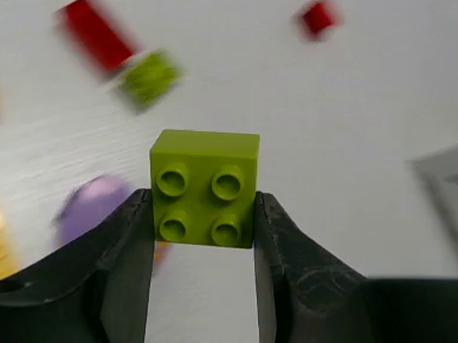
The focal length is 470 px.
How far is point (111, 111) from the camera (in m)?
0.396
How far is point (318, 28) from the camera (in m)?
0.493
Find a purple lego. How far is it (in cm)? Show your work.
Position in the image: (95, 199)
Edge pixels: (58, 230), (121, 180)
Apparent span = √((121 - 58)² + (230 - 180)²) = 80 px
True span ≈ 6.2 cm
Distance from the camera = focal length · true span / apparent span = 470 · 6.2 / 80 = 36.4 cm
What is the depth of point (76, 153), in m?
0.374
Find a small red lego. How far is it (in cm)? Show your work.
Position in the image: (97, 33)
Edge pixels: (73, 3), (122, 64)
Apparent span = √((122 - 73)² + (64 - 3)²) = 78 px
True span ≈ 6.3 cm
Distance from the camera = focal length · true span / apparent span = 470 · 6.3 / 78 = 38.0 cm
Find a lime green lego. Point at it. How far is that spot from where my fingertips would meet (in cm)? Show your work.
Where the fingertips would meet: pixel (205, 202), depth ≈ 14.9 cm
Lime green lego: pixel (202, 169), depth ≈ 13.5 cm
Ahead = object depth - fingertip depth = 13.5 - 14.9 = -1.4 cm
Right of the fingertips ≈ 0.0 cm
Down from the fingertips ≈ -1.1 cm
Distance = √(ahead² + right² + down²) = √((-1.4)² + 0.0² + (-1.1)²) = 1.8 cm
